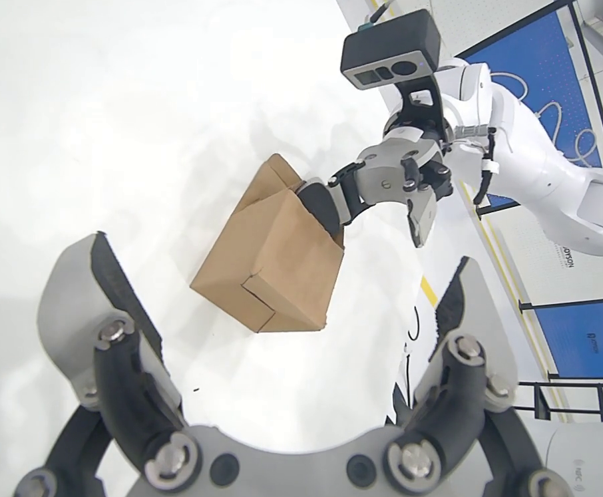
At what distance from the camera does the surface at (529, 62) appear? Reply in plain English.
The camera sees the surface at (529, 62) at a depth of 2.314 meters.
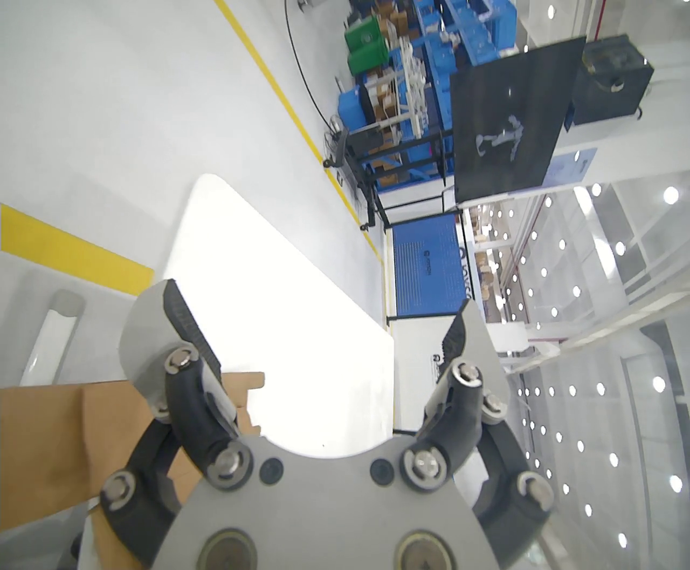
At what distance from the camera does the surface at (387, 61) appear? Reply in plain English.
The camera sees the surface at (387, 61) at a depth of 3.387 meters.
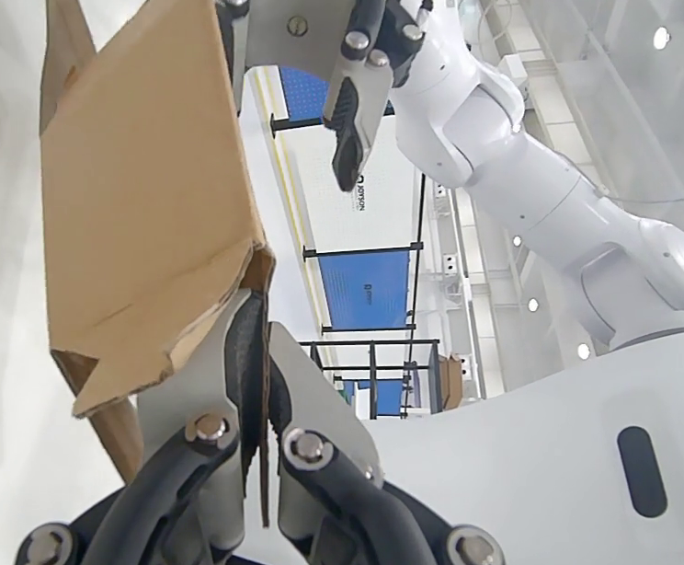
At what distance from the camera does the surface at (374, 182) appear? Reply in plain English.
The camera sees the surface at (374, 182) at a depth of 3.663 meters.
